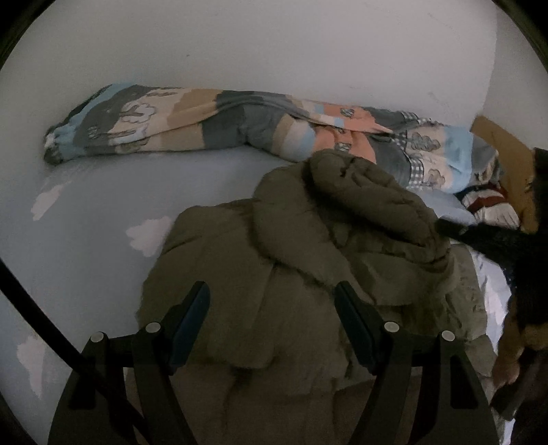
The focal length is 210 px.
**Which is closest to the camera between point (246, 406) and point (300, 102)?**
Point (246, 406).

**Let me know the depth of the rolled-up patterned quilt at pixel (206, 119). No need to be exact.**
Approx. 46 cm.

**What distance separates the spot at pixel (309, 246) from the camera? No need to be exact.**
Approx. 21 cm.

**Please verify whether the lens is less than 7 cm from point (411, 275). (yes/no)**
No.

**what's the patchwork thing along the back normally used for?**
Keeping warm in bed

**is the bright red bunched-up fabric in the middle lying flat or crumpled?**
Crumpled, but it's dark brownish, not red

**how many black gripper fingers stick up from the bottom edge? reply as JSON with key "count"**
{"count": 2}

